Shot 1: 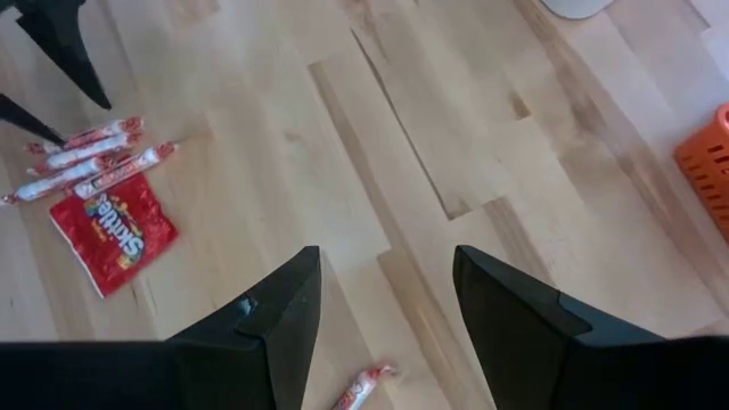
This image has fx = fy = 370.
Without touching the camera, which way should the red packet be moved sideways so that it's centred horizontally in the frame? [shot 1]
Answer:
Right
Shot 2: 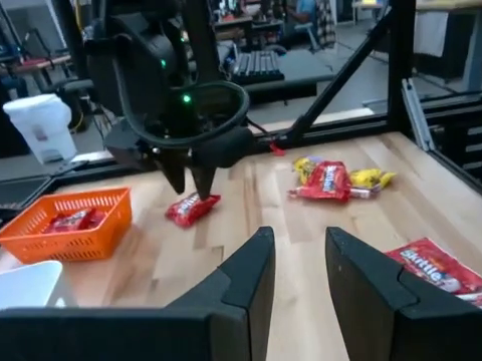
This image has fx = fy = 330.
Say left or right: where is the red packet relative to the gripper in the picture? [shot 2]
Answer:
Right
